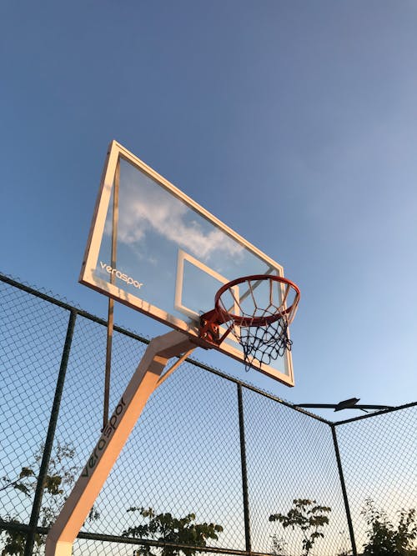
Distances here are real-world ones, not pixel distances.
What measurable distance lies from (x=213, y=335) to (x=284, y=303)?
0.74m

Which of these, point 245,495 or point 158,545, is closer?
point 158,545

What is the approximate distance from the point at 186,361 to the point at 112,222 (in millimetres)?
2209

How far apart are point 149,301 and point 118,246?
0.51 meters

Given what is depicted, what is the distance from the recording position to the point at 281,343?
3826mm

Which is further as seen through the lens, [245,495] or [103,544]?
[245,495]

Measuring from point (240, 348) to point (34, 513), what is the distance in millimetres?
2055

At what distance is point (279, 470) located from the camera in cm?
562

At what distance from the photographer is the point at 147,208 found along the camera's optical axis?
13.0 feet

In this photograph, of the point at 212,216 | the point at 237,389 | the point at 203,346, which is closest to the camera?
the point at 203,346

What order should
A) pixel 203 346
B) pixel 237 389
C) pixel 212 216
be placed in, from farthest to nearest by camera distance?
1. pixel 237 389
2. pixel 212 216
3. pixel 203 346

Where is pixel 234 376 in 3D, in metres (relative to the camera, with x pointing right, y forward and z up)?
(0.35, 5.72, -1.30)

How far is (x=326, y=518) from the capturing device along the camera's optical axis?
6250mm

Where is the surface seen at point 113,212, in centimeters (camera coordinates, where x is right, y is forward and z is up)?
(-78, 357, 54)

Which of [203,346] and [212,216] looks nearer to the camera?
[203,346]

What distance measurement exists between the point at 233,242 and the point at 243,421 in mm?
2309

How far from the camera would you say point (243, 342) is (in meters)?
3.84

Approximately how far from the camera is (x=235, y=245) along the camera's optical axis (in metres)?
4.70

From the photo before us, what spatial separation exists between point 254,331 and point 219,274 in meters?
0.77

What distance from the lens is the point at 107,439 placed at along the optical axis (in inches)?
117

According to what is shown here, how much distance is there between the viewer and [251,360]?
12.5 ft

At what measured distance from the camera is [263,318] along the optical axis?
3879 millimetres

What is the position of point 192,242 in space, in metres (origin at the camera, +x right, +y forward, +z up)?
(-0.16, 4.31, 0.36)
